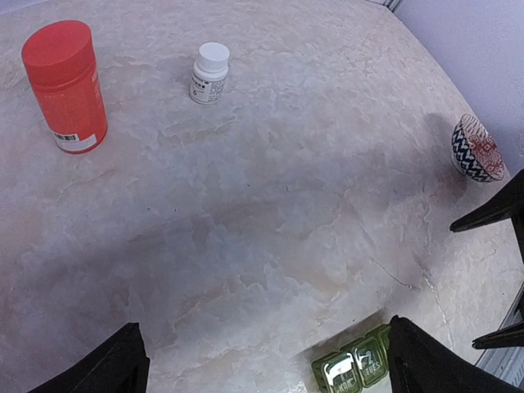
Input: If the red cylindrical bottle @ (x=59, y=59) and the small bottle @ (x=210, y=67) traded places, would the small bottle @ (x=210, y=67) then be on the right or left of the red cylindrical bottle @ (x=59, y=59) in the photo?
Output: left
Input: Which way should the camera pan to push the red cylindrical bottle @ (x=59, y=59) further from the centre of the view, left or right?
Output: right
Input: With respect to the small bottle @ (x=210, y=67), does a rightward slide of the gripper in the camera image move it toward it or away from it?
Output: away from it
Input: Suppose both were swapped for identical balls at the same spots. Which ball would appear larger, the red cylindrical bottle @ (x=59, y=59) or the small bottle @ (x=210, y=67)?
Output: the red cylindrical bottle
